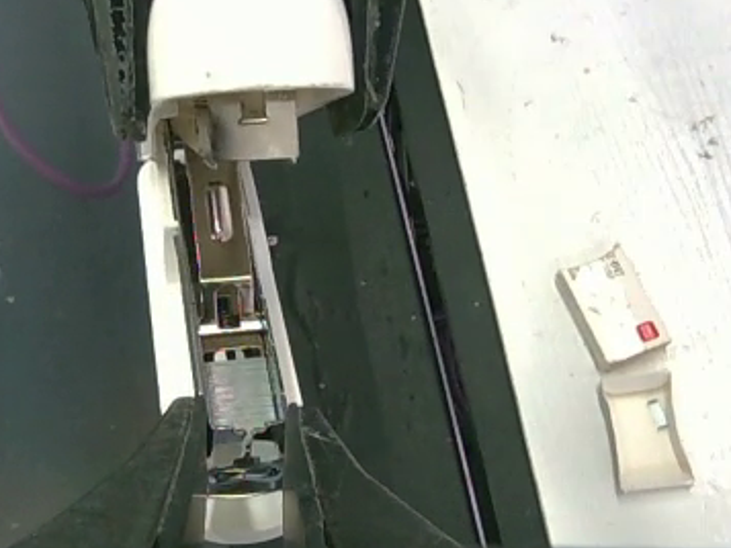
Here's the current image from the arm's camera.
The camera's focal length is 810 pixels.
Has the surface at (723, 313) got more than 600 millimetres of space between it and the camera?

no

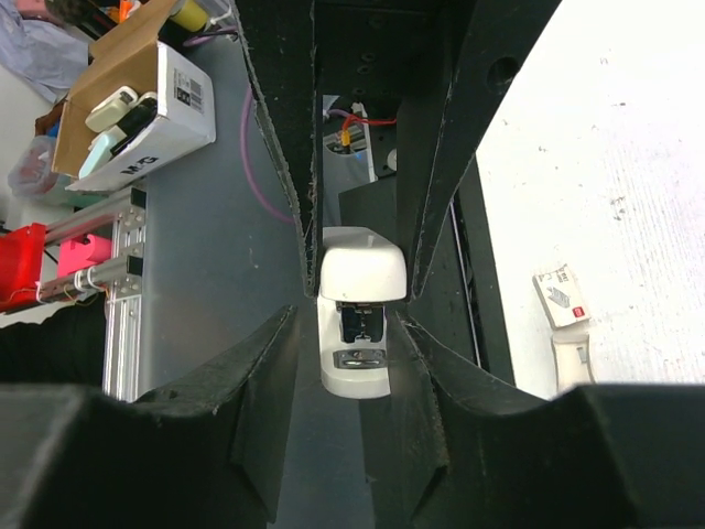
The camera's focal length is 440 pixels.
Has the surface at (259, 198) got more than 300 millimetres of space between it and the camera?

yes

